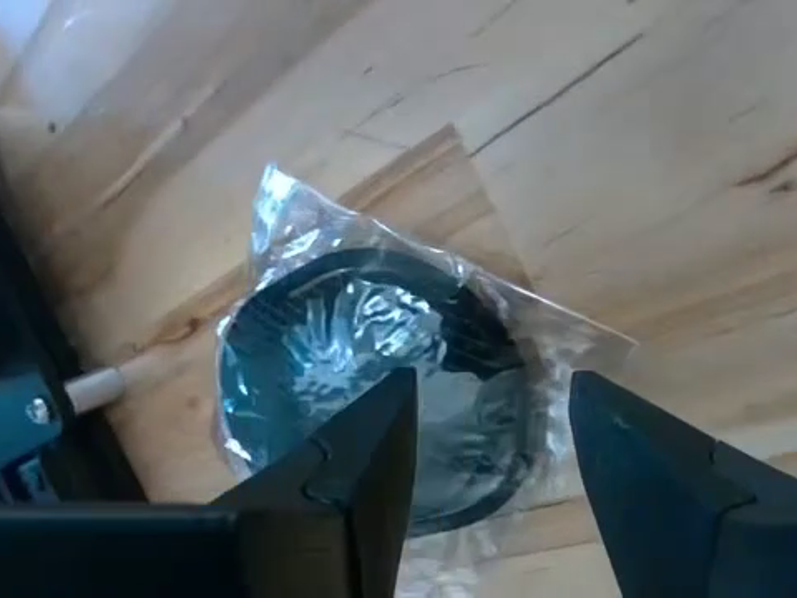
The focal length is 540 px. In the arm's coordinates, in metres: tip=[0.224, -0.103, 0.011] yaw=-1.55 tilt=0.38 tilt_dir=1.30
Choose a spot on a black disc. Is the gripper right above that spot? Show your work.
Black disc: pixel (462, 422)
Spot straight below the gripper: (505, 376)
Gap right in the picture ≈ -0.009 m
Gap up in the picture ≈ -0.011 m
Picture right, in the arm's axes = (cos(yaw), sin(yaw)) = (cos(-1.55), sin(-1.55)) = (0.021, -1.000)
Picture up, in the arm's axes = (-sin(yaw), cos(yaw)) = (1.000, 0.021)
Move = gap right × picture right + gap up × picture up = -0.009 × (0.021, -1.000) + (-0.011) × (1.000, 0.021) = (-0.011, 0.009) m
New position = tip + move = (0.224, -0.103) + (-0.011, 0.009) = (0.213, -0.094) m
Length of the move = √((-0.011)² + 0.009²) = 0.014 m
Lined up (within 0.02 m)? 0.014 < 0.02, so yes
